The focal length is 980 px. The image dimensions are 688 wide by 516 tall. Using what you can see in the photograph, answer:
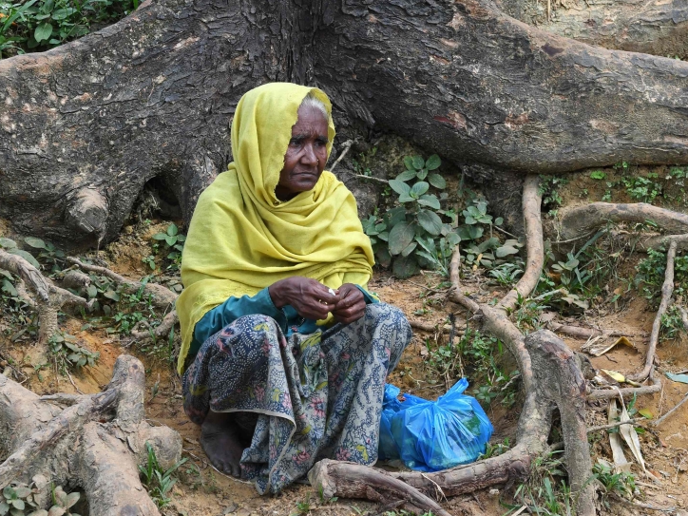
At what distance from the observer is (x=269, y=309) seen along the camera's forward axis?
12.5 ft

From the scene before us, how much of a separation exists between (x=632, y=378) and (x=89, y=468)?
7.84ft

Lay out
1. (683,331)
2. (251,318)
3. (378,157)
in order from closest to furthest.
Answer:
(251,318) < (683,331) < (378,157)

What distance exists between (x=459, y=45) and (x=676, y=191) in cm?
142

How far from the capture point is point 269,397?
3709 millimetres

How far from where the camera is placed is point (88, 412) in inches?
146

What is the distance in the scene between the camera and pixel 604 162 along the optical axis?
5.33 m

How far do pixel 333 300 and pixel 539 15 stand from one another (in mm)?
3034

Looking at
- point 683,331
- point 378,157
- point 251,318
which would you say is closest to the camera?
point 251,318

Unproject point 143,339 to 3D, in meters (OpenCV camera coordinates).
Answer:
(-1.01, 0.41, 4.91)

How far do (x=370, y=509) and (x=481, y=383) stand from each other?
3.89ft

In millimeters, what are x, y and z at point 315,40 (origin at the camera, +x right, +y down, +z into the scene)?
(-164, -1234, 5521)

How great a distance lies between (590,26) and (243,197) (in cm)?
288

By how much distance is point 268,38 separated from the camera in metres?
5.44

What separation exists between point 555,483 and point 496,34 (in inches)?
100

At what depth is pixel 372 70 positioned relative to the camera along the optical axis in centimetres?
546

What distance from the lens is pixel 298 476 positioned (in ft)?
12.7

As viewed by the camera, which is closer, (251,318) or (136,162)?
(251,318)

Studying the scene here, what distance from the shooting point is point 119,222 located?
5.30 meters

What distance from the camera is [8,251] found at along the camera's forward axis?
4816 mm

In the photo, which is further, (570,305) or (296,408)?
(570,305)

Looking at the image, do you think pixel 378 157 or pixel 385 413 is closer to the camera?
pixel 385 413

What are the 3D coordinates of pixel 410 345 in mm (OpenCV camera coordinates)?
(332, 434, 4877)
